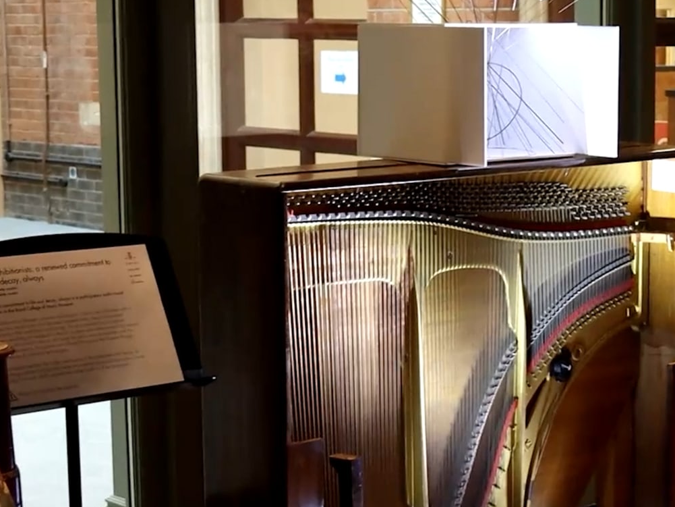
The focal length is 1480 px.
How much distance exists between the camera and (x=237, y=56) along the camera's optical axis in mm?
3867

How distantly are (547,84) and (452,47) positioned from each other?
12.8 inches

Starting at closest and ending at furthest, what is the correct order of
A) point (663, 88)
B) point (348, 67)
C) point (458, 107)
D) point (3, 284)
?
point (3, 284), point (458, 107), point (348, 67), point (663, 88)

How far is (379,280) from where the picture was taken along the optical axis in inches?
132

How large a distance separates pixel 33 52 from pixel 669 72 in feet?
7.36

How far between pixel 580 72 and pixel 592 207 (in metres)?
0.40

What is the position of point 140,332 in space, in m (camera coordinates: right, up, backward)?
(-0.39, -0.16, -2.93)

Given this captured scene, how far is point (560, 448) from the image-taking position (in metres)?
3.79

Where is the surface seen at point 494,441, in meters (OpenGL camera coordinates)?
(0.39, -0.46, -3.63)

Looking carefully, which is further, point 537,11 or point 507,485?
point 537,11

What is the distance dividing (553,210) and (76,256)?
4.38 feet

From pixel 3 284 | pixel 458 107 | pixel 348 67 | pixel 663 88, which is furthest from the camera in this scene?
pixel 663 88

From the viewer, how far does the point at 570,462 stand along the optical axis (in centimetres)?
381

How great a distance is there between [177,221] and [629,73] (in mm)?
1702

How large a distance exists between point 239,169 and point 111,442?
775mm

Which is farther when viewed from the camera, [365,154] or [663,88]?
[663,88]

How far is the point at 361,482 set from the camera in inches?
122

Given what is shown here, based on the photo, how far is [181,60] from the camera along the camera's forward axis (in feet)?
12.1

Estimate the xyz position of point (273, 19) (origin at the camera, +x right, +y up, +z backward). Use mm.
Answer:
(-168, 615, -3936)

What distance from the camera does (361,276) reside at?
10.9ft

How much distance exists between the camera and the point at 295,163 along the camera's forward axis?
4001mm

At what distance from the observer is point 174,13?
12.1ft

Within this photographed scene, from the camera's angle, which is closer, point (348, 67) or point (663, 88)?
point (348, 67)
